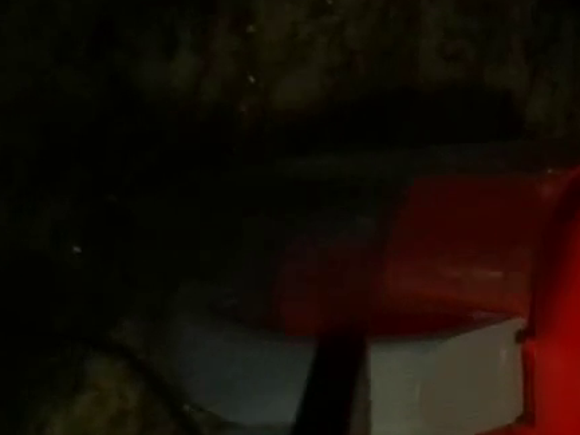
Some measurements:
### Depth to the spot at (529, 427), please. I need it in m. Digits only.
0.301

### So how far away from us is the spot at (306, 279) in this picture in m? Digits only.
0.382

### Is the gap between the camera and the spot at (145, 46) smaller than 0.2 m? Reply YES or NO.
NO

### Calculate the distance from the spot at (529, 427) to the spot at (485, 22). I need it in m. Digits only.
0.449

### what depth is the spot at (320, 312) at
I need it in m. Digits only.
0.368

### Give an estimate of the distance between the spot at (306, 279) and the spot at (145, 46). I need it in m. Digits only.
0.176

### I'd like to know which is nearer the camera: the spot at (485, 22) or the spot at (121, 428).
spot at (121, 428)

